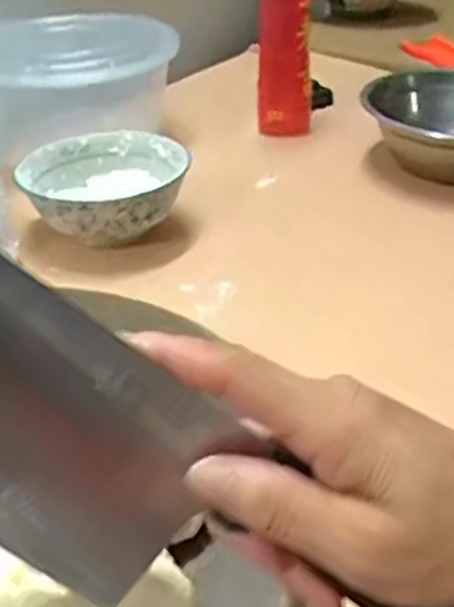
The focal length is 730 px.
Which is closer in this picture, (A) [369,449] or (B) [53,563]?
(A) [369,449]

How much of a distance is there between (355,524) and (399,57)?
90.8cm

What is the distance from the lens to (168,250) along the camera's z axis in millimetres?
638

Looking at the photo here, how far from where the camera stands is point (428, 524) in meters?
0.206

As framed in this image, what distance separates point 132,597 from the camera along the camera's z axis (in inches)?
11.15

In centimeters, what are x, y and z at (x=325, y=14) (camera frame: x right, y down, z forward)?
(18.4, -54.0, 135.5)

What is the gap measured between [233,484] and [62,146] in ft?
1.724

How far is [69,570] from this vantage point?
0.240m

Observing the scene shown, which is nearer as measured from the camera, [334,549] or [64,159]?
[334,549]

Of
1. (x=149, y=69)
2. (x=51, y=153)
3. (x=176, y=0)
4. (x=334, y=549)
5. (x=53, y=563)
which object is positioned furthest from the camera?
(x=176, y=0)

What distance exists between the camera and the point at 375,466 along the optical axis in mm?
207

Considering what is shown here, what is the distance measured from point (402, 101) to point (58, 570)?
2.166ft

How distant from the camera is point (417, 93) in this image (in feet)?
2.564

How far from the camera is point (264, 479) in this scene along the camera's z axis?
216mm

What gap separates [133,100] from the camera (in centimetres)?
77.5

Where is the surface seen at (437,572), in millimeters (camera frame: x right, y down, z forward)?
(61, 78, 210)

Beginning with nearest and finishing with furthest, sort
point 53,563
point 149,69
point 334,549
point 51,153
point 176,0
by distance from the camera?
point 334,549 < point 53,563 < point 51,153 < point 149,69 < point 176,0

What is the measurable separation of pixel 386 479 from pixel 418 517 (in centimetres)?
1.4

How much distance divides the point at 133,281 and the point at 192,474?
42.5cm

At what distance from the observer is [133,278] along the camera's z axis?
63.5 cm

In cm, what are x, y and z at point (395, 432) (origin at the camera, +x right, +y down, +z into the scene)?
(4.9, 3.8, 21.1)

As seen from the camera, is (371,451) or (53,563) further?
(53,563)
